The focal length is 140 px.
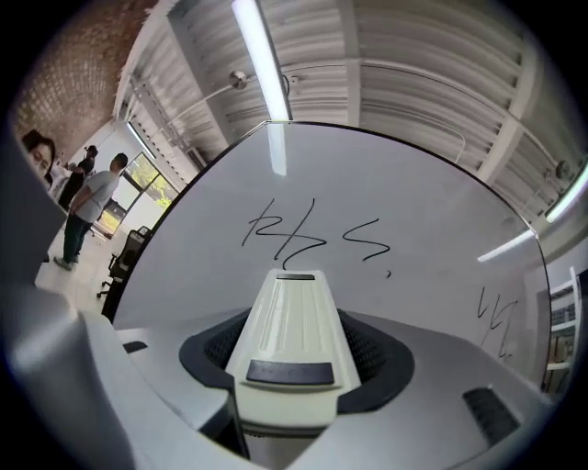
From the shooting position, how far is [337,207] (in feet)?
0.549

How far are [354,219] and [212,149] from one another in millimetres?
3033

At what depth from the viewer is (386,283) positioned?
118 mm

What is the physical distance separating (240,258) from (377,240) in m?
0.153

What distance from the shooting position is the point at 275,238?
155mm

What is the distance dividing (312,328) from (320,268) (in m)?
0.065

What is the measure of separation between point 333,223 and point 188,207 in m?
0.238

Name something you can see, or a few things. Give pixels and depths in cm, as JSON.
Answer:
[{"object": "ribbed cream plastic eraser", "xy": [291, 317], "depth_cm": 8.2}]

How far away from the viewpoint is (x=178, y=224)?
18.8cm

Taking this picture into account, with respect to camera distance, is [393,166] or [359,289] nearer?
[359,289]

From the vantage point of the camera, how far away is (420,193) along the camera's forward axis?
16.8cm

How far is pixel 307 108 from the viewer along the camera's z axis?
1156mm

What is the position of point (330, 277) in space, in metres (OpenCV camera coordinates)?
(0.035, 0.042, 0.135)

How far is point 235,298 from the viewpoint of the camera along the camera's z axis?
0.125 metres

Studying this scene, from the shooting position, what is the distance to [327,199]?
0.175 metres

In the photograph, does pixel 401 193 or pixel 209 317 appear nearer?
pixel 209 317

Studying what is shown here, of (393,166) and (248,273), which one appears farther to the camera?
(393,166)

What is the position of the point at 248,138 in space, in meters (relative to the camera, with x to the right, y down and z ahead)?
(-0.128, -0.267, 0.321)
